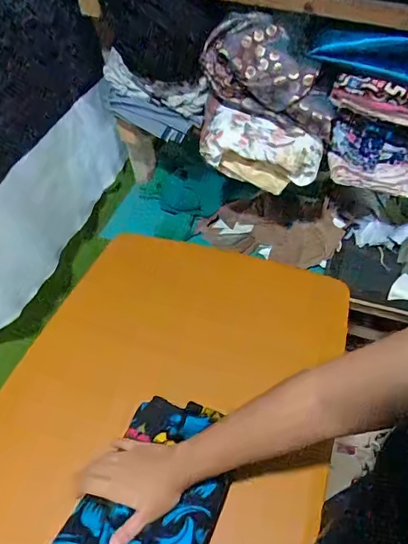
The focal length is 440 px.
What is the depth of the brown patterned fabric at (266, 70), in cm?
70.0
